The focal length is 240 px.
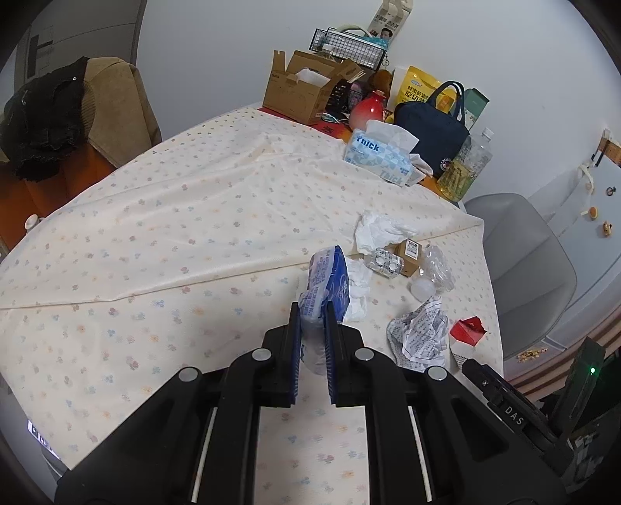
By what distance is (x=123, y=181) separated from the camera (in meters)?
0.244

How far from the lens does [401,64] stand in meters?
0.671

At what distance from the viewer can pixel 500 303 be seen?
51.6 cm

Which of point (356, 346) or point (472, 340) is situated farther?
point (472, 340)

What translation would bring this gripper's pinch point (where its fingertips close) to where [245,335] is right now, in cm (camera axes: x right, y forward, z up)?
(-5.6, 6.2, -4.0)

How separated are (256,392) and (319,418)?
14.5 cm

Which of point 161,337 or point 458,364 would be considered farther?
point 458,364

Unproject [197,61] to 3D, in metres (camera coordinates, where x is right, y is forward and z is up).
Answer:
(-0.582, 0.840, 0.965)

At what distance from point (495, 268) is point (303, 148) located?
0.642 m

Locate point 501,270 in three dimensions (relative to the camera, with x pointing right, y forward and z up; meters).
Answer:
(0.577, 0.547, -0.066)

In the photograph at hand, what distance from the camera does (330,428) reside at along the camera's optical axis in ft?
0.522

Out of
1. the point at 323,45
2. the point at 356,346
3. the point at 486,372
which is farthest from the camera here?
the point at 323,45

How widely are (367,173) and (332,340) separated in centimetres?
41.1

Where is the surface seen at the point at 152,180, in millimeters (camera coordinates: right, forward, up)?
(-216, 267, 94)

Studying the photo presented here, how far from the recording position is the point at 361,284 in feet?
0.887

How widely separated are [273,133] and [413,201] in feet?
1.057

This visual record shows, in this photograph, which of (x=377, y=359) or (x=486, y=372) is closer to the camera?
(x=377, y=359)

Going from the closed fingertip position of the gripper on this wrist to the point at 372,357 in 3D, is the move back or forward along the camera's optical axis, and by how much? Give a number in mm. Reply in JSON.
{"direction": "back", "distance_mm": 57}

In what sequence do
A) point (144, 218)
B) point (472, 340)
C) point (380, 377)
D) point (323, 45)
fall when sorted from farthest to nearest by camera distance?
point (323, 45), point (472, 340), point (144, 218), point (380, 377)

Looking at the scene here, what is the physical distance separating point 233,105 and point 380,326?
3.862 ft

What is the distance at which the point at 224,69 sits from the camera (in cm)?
85.6

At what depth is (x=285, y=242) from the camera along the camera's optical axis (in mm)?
266

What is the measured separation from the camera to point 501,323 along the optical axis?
48.5 cm

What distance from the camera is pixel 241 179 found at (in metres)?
0.308

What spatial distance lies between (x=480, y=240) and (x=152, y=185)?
67.2 cm

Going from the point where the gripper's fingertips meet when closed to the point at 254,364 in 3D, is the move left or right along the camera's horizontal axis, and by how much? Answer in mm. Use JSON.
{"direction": "left", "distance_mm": 18}

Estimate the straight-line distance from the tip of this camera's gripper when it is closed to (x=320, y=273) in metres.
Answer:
0.024
